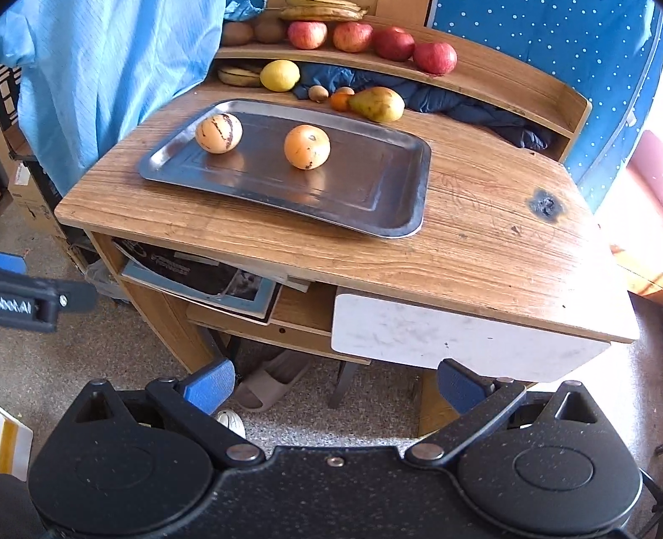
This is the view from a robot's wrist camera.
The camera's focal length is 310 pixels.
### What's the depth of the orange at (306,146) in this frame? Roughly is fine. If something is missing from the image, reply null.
12 inches

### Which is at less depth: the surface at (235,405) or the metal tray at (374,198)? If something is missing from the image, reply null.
the metal tray at (374,198)

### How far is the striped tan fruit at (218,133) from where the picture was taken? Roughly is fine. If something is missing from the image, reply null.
12 inches

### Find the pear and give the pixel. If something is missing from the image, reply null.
(377,104)

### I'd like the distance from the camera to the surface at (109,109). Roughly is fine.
13 inches

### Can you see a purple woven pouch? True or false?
false

